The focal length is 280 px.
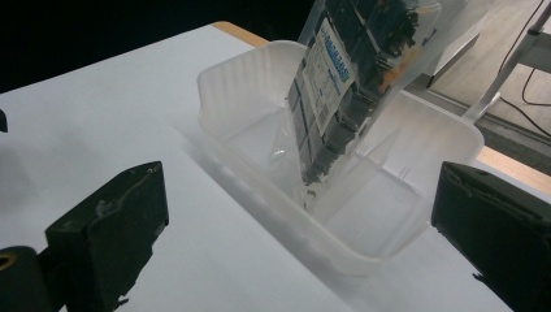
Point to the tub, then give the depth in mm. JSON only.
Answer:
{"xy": [247, 64], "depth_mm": 314}

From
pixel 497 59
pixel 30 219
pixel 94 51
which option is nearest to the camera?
pixel 30 219

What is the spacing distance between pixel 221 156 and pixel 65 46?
3.482 feet

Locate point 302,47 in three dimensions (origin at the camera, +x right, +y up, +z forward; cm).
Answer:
(3.1, 12.5, 32.5)

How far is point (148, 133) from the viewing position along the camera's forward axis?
1.145ft

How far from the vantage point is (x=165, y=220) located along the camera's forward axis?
89mm

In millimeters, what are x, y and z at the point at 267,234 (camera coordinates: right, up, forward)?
(-7, -74, 264)

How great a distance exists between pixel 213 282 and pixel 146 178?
18.5cm

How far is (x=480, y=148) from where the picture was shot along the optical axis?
0.747ft

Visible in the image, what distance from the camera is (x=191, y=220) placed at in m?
0.27

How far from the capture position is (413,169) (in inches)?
11.54

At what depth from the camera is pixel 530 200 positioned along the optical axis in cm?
6.5

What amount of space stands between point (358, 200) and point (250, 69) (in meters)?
0.19

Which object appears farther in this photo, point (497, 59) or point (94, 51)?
point (497, 59)

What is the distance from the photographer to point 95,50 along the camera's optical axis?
108.2 centimetres

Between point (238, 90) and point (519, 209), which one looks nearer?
point (519, 209)

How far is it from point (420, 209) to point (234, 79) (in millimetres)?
238

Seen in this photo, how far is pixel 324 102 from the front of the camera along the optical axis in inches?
9.07
